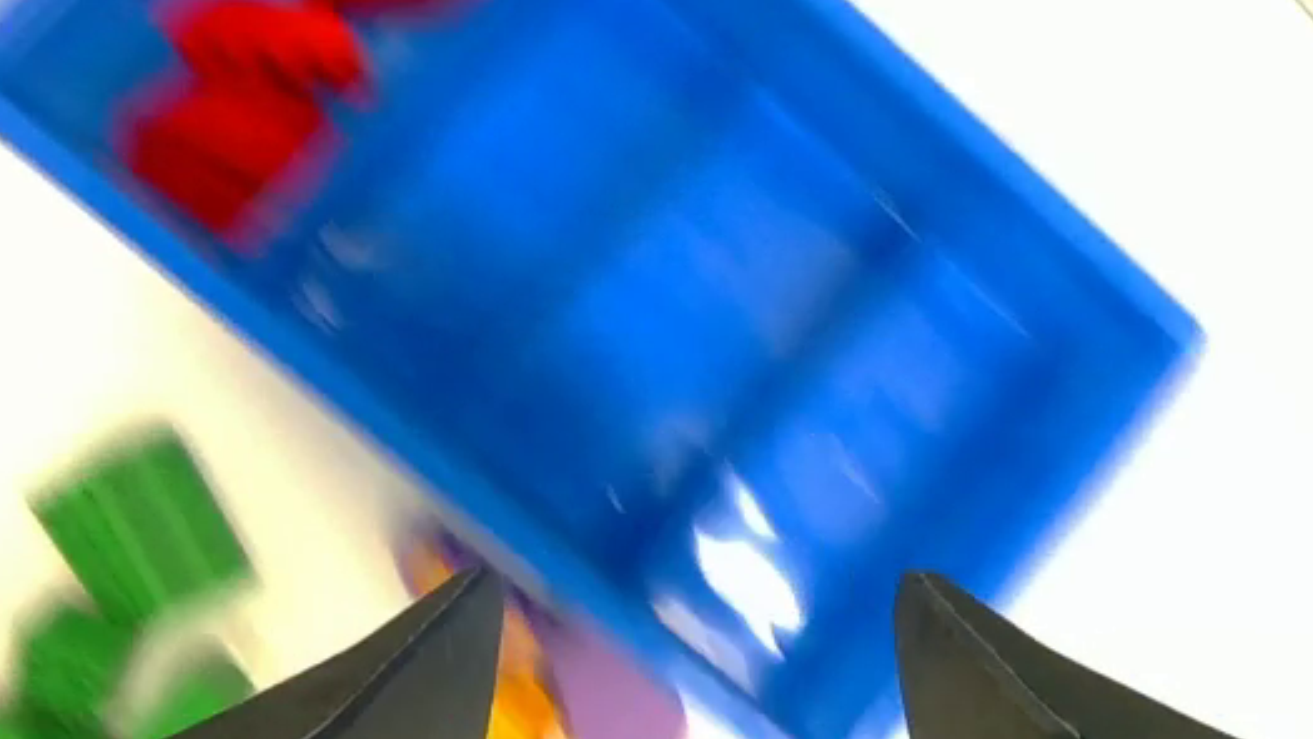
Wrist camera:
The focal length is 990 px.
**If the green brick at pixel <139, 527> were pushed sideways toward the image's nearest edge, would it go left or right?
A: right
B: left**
B

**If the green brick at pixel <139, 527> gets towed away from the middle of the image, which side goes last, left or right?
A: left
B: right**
B

